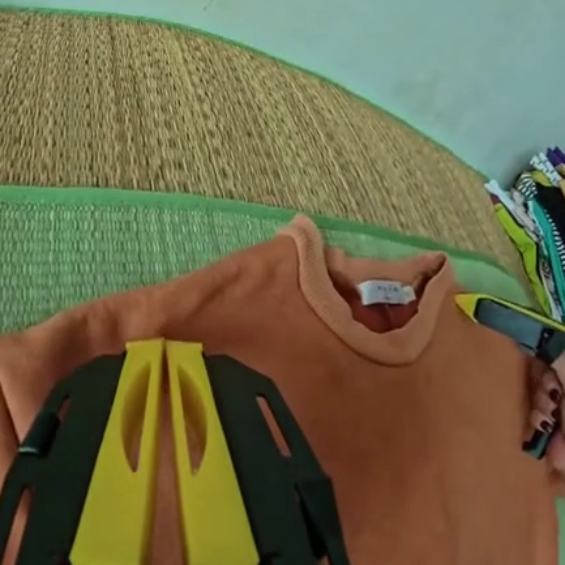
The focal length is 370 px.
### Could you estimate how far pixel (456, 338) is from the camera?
Approximately 0.355 metres

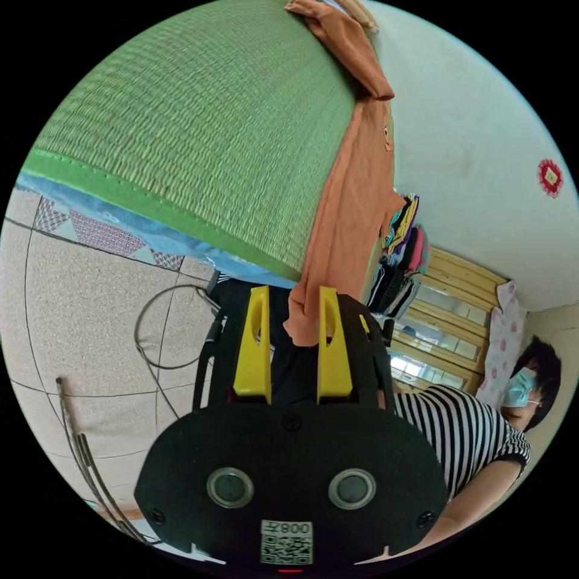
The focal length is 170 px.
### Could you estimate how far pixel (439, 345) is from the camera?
Approximately 1.244 metres

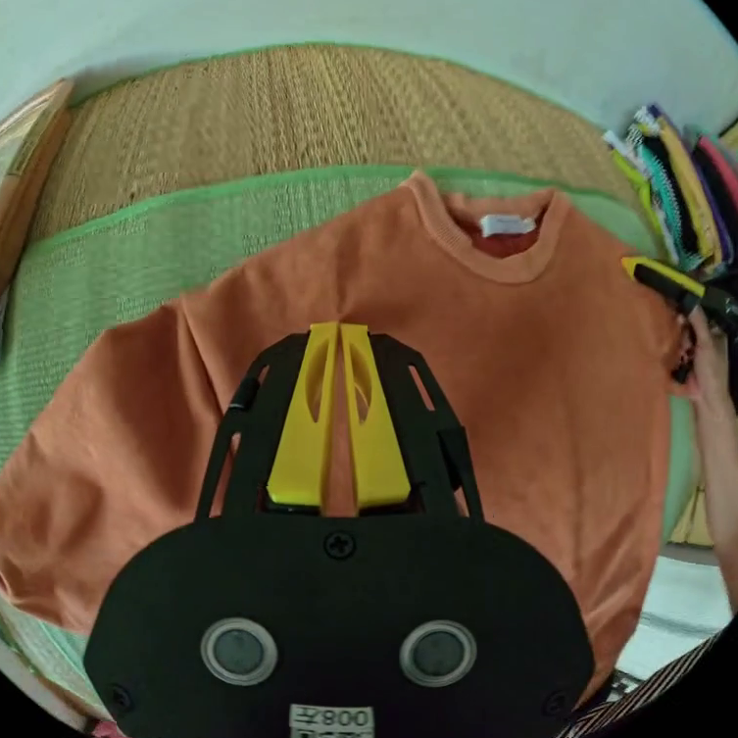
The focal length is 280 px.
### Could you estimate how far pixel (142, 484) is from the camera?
Approximately 0.126 metres

